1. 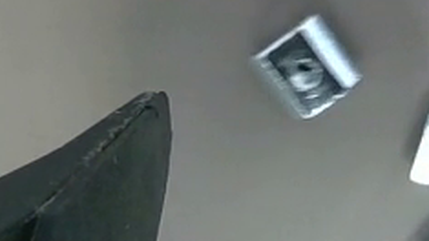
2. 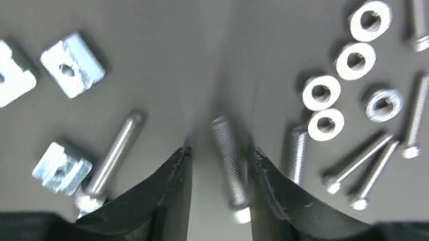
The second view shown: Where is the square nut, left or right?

left

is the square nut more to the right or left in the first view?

right

